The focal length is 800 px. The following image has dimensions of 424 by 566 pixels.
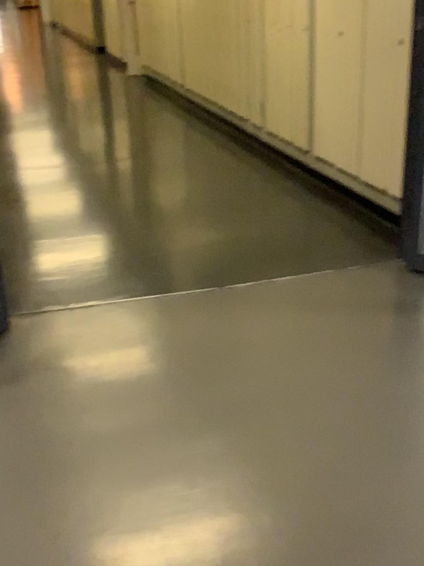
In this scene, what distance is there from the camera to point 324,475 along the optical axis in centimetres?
233

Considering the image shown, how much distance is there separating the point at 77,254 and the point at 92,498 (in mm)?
2153

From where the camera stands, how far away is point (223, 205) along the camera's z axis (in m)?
4.92

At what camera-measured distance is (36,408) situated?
2.77 m

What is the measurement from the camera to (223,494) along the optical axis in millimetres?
2269

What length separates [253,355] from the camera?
3.08 m

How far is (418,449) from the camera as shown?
2.44 meters

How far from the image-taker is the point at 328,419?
262cm

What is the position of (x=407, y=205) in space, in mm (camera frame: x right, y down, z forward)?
(938, -368, 3894)

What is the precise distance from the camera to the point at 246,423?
263cm

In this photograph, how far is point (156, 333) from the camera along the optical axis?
131 inches

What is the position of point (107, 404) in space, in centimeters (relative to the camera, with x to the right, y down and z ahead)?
(-37, 43, 278)

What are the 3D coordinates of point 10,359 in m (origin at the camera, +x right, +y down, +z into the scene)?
(-0.80, 0.30, 3.13)

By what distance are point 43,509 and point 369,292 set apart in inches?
76.2
